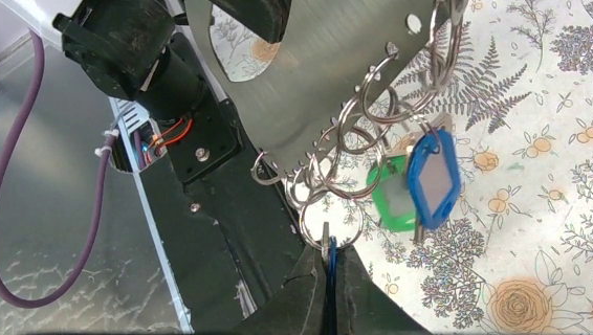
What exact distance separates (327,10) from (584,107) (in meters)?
0.31

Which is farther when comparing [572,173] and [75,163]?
[75,163]

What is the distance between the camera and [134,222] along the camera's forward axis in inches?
18.46

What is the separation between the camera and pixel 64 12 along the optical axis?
0.37 m

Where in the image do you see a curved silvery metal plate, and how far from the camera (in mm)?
[357, 36], 117 mm

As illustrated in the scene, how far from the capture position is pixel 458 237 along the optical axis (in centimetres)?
33.6

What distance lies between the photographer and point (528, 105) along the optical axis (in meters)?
0.36

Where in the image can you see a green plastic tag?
[392, 202]

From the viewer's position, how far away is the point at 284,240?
394mm

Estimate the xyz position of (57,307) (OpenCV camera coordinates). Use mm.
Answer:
(-238, 140, 461)

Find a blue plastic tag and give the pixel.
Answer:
(434,177)

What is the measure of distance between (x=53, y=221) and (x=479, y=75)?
1.534 feet

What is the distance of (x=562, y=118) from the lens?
344 millimetres

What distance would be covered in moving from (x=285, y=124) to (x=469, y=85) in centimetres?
28.9

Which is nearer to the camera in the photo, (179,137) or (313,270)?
(313,270)

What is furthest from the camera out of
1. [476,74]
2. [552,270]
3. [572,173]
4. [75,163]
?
[75,163]

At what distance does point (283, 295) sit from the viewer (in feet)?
0.32

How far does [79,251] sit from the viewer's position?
0.48m

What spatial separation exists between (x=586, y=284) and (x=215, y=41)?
17.60 inches

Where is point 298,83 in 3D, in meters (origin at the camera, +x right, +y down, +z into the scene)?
(0.001, -0.025, 0.139)
